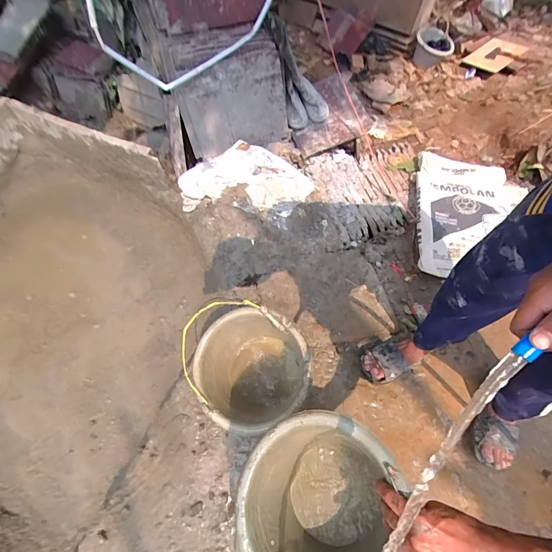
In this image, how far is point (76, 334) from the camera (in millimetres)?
1287

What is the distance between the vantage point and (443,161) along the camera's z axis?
1.483 m

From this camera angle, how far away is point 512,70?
2070 millimetres

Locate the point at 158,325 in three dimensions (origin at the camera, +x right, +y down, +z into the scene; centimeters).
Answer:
(-47.1, 20.0, 131.7)

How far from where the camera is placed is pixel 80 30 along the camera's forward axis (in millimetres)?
1817

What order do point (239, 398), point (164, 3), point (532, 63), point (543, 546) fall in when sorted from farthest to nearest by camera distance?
point (532, 63) → point (164, 3) → point (239, 398) → point (543, 546)

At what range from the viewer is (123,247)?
1.443 metres

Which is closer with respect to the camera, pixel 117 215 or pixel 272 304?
pixel 272 304

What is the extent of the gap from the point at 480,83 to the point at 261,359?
2.292 meters

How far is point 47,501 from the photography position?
3.345 ft

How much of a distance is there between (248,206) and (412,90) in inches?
63.94

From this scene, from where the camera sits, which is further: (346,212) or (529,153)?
(529,153)

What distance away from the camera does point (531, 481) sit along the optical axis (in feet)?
3.082

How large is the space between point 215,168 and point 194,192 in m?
0.120

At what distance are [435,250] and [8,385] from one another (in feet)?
5.268

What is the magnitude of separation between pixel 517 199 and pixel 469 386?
809 millimetres

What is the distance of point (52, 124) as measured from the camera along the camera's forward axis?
1.388 metres

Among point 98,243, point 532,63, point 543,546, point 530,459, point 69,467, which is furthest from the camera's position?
point 532,63

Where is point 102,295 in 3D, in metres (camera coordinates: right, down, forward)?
(-0.702, 0.081, 1.325)

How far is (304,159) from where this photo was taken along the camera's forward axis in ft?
4.532

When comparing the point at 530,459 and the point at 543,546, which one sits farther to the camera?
the point at 530,459

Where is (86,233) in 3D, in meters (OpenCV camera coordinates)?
(-0.855, -0.189, 1.477)

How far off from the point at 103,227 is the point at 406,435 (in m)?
1.428
